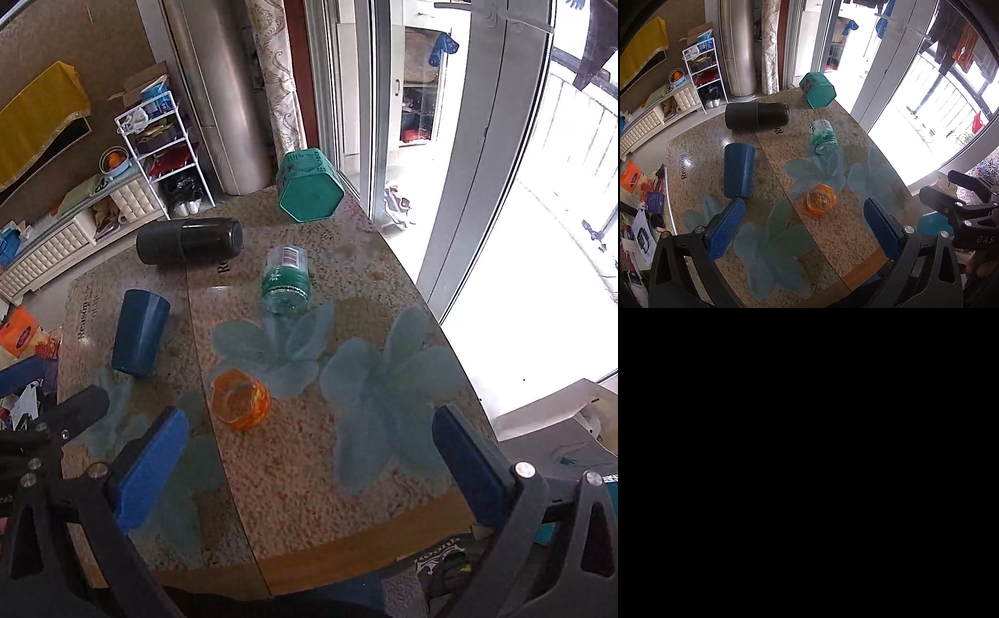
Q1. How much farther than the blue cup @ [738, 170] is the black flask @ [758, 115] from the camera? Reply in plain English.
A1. Relative to the camera, the black flask @ [758, 115] is deeper than the blue cup @ [738, 170] by 7.5 centimetres.

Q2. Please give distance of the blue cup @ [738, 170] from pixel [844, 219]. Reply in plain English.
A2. As the crow flies, the blue cup @ [738, 170] to pixel [844, 219] is 26.6 centimetres.

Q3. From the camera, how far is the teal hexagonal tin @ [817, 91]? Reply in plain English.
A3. The picture puts the teal hexagonal tin @ [817, 91] at a depth of 42.7 centimetres.

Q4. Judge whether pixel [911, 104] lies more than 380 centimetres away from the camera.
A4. No

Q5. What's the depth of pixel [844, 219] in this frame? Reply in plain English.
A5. Pixel [844, 219] lies at roughly 32.2 centimetres from the camera.

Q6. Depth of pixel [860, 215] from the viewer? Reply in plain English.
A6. The camera is separated from pixel [860, 215] by 32.9 centimetres.

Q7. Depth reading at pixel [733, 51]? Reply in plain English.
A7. The depth at pixel [733, 51] is 100.4 centimetres.

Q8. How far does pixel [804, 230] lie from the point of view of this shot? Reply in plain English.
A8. The depth of pixel [804, 230] is 29.9 centimetres.

